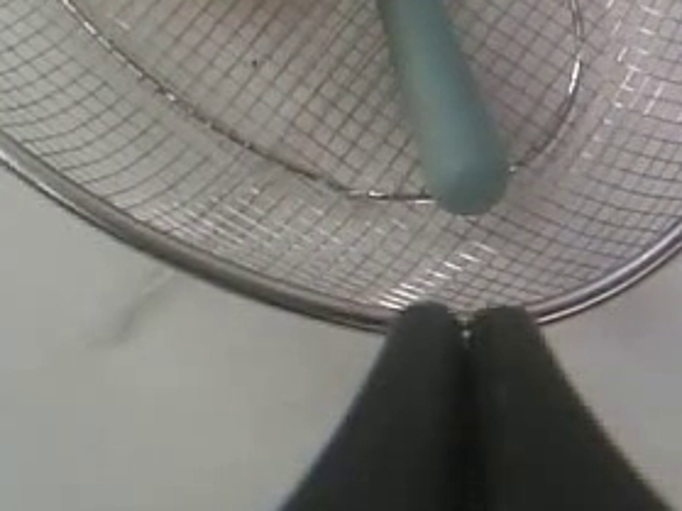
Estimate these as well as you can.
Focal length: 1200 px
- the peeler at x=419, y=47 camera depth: 36 cm
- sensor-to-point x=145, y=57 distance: 37 cm
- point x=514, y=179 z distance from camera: 37 cm
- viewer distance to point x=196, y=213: 36 cm
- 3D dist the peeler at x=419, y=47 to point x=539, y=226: 6 cm
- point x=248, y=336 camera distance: 36 cm
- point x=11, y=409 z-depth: 36 cm
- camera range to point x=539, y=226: 36 cm
